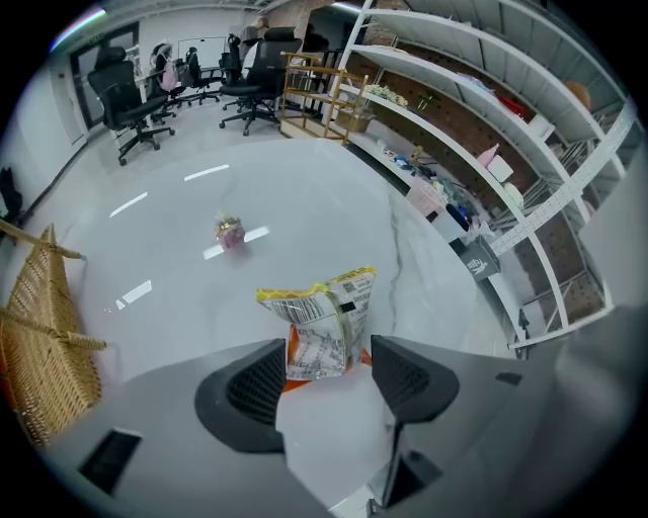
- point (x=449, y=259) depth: 0.240 metres
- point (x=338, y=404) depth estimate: 0.101 metres
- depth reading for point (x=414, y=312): 0.167 metres
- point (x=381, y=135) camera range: 1.498 metres
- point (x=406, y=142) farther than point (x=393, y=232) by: 1.127 metres
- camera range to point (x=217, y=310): 0.110 metres
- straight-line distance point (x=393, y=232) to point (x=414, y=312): 0.122 metres
